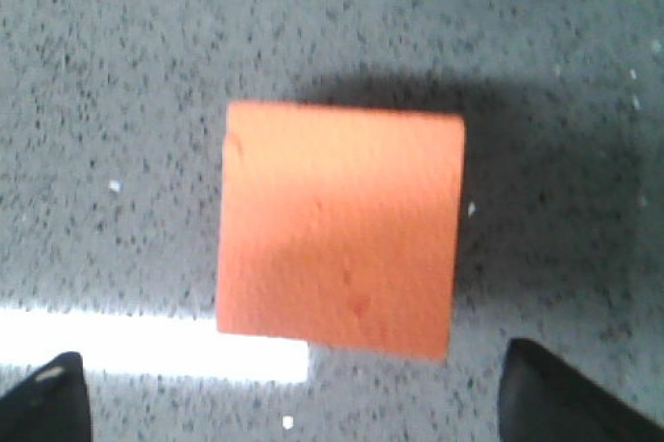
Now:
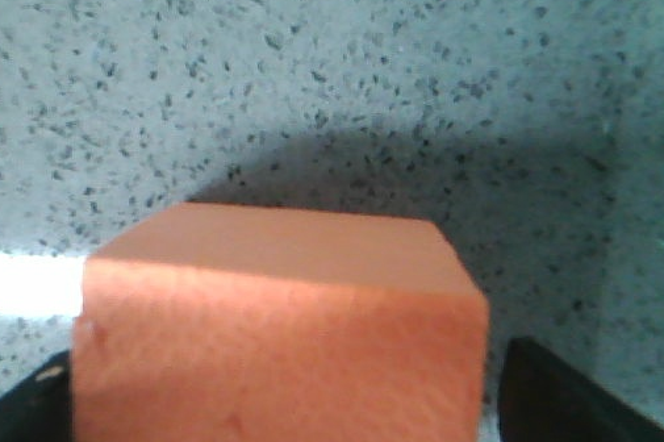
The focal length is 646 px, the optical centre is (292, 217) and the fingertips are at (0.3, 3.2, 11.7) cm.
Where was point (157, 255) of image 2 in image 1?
[273, 104]
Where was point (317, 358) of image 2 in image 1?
[365, 162]
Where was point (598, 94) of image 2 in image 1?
[552, 49]
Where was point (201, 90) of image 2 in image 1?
[282, 49]
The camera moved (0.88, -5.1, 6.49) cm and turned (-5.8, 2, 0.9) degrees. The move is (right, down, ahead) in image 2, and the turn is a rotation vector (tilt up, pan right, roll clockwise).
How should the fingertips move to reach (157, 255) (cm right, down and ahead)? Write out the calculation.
Same point in image 1: (273, 104)
Lens distortion: small
Corrected for the turn = (273, 104) rotated by (5.8, -2, -0.9) degrees = (247, 35)
Disparity in y = 35 - 255 = -220 px
Pixels from centre = 35 - 217 = -182 px
Depth = (focal length × move down - pixels from centre × move ahead) / disparity = (646 × (-5.1) - (-182) × 6.49) / (-220) = (-3294.6 - (-1181.18)) / (-220) = -2113.42 / (-220) = 9.6 cm
Right of the camera = (x - centre x) × depth / focal length = (157 - 292) × 9.6 / 646 = -2.0 cm
Down from the camera = (y - centre y) × depth / focal length = (255 - 217) × 9.6 / 646 = 0.6 cm
From the fingertips = (right, down, depth) - fingertips = (-2.0, 0.6, 9.6) - (0.3, 3.2, 11.7) = (-2.3, -2.6, -2.1) cm
Would closing now pinch that exact spot? no
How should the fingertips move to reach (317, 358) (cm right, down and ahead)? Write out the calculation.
Same point in image 1: (365, 162)
Lens distortion: small
Corrected for the turn = (365, 162) rotated by (5.8, -2, -0.9) degrees = (342, 95)
Disparity in y = 95 - 358 = -263 px
Pixels from centre = 95 - 217 = -122 px
Depth = (focal length × move down - pixels from centre × move ahead) / disparity = (646 × (-5.1) - (-122) × 6.49) / (-263) = (-3294.6 - (-791.78)) / (-263) = -2502.82 / (-263) = 9.5 cm
Right of the camera = (x - centre x) × depth / focal length = (317 - 292) × 9.5 / 646 = 0.4 cm
Down from the camera = (y - centre y) × depth / focal length = (358 - 217) × 9.5 / 646 = 2.1 cm
From the fingertips = (right, down, depth) - fingertips = (0.4, 2.1, 9.5) - (0.3, 3.2, 11.7) = (0.1, -1.1, -2.2) cm
Would closing now pinch that exact spot? no
